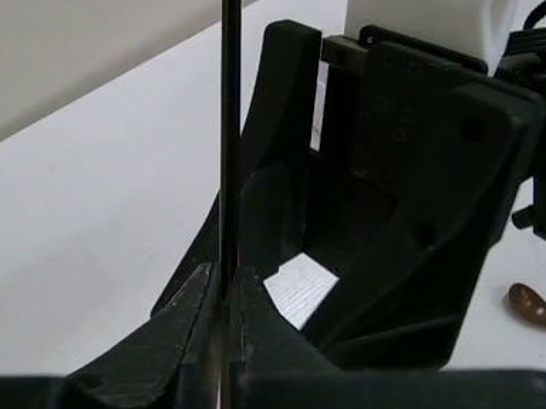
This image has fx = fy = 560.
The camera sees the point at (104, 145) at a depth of 0.60 m.
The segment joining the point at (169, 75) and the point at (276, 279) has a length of 0.28 m.
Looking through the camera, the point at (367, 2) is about 0.20 m away.
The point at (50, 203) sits 0.56 m from the camera.
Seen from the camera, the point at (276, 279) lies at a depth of 0.54 m.
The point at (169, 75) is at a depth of 0.65 m.
